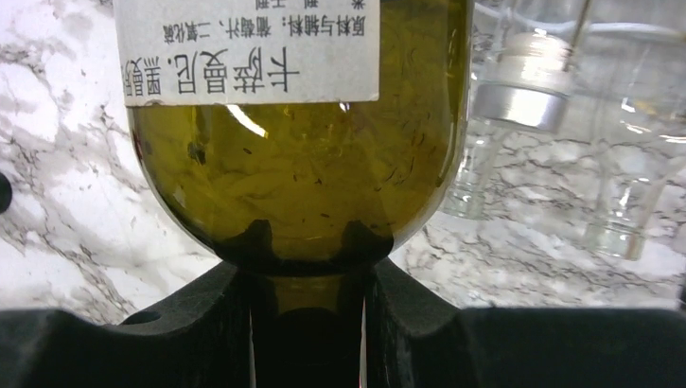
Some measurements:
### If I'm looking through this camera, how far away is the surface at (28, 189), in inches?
Estimated at 13.5 in.

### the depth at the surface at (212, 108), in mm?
That's 65 mm.

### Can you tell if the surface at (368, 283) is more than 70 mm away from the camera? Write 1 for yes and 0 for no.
1

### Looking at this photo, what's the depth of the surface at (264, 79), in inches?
Maybe 2.5 in.

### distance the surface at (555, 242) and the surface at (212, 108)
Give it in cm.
~28.9 cm

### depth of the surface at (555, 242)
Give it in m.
About 0.294 m from the camera.

